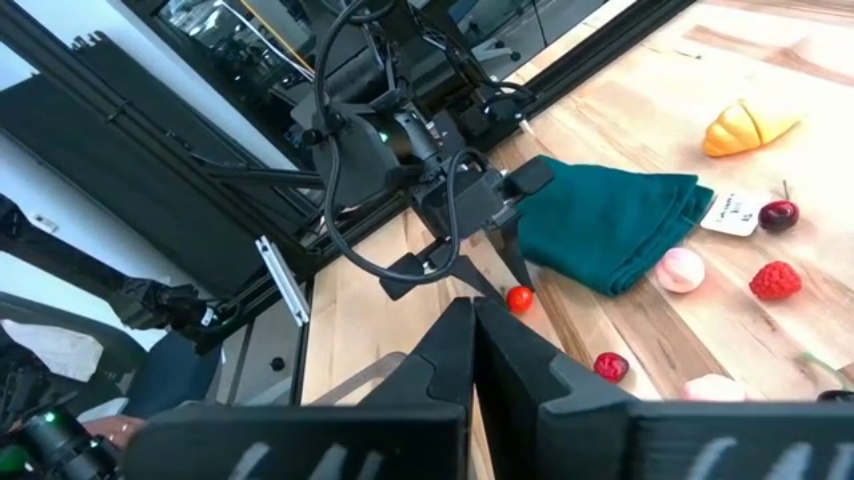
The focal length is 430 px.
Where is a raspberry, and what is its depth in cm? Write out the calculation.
Location: (775, 284)
Edges: (764, 266), (784, 297)
Span in the image = √((784 - 764)² + (297 - 266)²) = 37 px
Real span ≈ 2.3 cm
Depth = focal length · real span / span in the image = 430 · 2.3 / 37 = 26.7 cm
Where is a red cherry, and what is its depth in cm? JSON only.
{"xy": [521, 295], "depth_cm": 40.2}
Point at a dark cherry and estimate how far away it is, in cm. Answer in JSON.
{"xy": [778, 214], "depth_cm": 30.7}
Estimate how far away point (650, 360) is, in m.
0.312
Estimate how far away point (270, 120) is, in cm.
354.5
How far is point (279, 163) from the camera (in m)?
3.568
